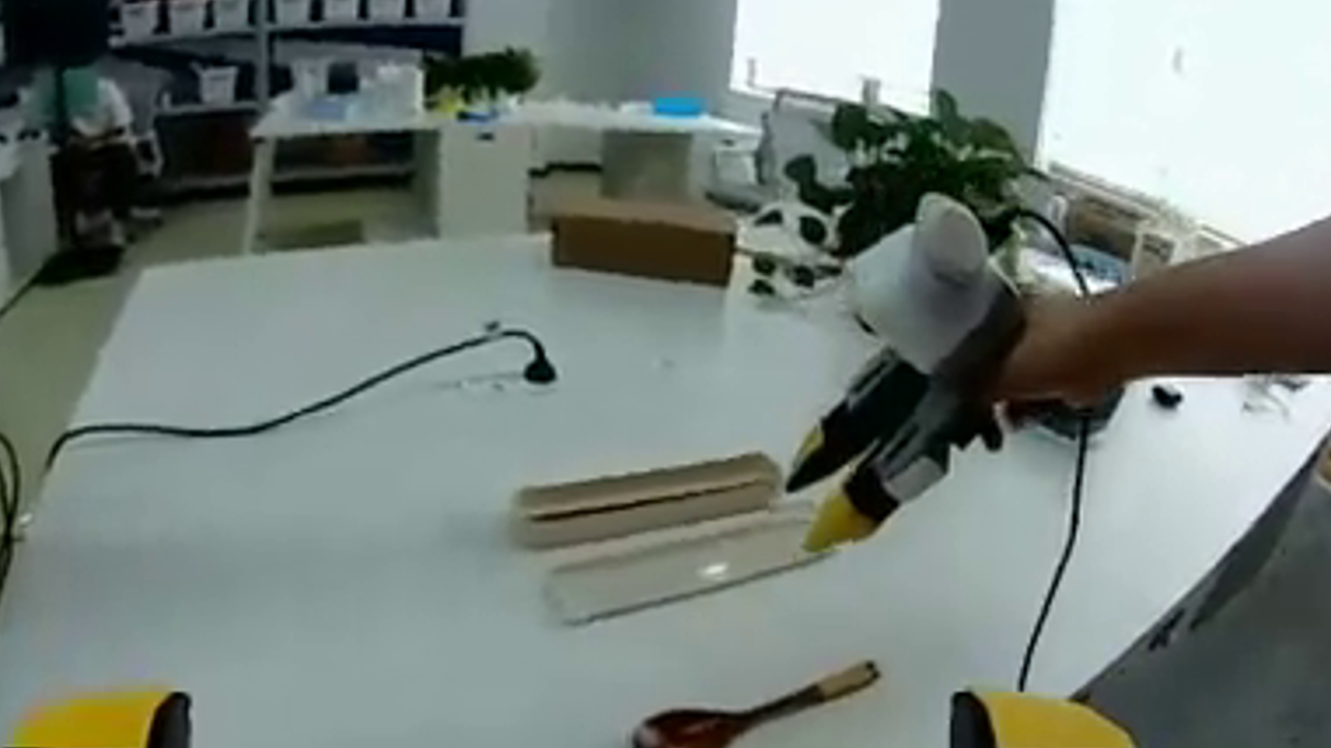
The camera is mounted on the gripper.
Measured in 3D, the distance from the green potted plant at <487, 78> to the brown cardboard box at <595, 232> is 279 centimetres.
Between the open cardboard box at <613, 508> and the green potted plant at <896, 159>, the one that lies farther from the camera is the green potted plant.
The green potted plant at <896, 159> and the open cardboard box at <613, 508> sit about 82 centimetres from each other.
